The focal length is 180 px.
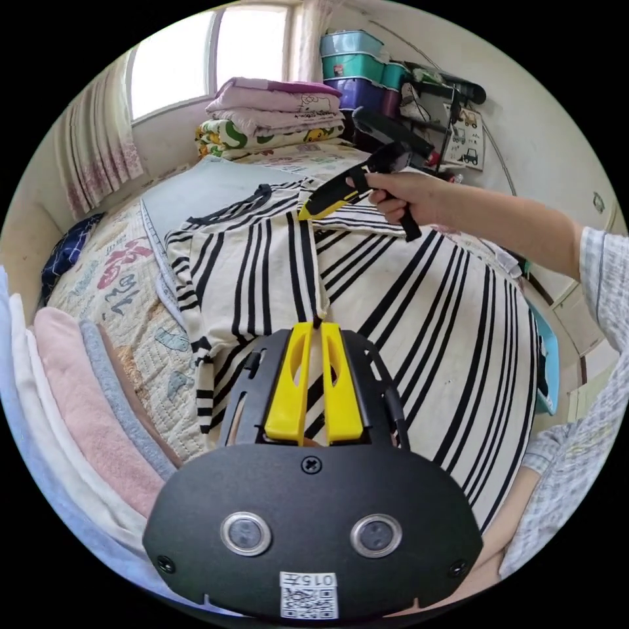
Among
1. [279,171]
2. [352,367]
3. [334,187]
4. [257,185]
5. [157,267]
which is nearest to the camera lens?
[352,367]

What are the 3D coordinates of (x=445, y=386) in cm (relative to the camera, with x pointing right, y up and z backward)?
(15.4, -7.8, -17.9)

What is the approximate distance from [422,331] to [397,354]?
0.053 meters

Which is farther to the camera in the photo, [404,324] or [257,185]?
[257,185]

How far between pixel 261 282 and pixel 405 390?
0.752 ft

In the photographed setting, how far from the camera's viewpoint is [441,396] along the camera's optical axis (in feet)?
0.568

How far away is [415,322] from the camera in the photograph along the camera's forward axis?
0.743 ft

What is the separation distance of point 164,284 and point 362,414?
39.4 centimetres

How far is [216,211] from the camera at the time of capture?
380mm

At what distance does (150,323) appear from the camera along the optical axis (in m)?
0.247

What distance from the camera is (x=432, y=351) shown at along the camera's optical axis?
0.203 m

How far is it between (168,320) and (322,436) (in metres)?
0.297

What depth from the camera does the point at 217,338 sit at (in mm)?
204

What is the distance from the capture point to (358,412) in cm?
6.8

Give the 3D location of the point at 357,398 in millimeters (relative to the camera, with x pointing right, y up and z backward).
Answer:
(18, -33, -74)

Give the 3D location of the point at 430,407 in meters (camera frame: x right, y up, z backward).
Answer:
(0.127, -0.097, -0.168)

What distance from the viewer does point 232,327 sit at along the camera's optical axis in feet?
0.693

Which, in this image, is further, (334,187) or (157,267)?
(157,267)

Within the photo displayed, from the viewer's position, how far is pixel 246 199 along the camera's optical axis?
40.5 cm

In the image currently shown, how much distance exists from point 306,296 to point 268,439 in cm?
18.8

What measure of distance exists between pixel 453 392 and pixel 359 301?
17.0 centimetres

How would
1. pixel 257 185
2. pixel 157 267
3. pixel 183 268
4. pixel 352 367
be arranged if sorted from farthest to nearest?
pixel 257 185 → pixel 157 267 → pixel 183 268 → pixel 352 367
